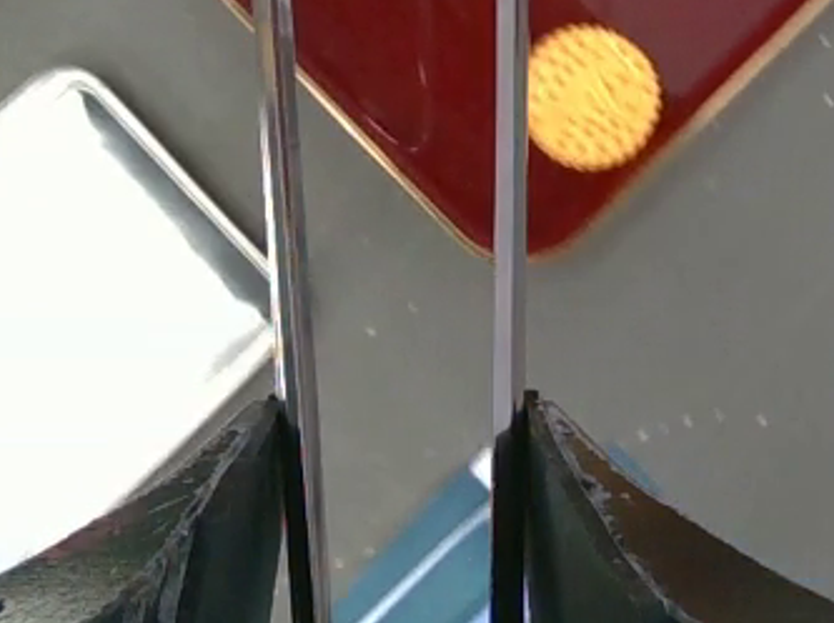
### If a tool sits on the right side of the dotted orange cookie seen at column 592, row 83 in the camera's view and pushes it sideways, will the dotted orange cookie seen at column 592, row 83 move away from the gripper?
no

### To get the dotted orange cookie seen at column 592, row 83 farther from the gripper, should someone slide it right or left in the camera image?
right

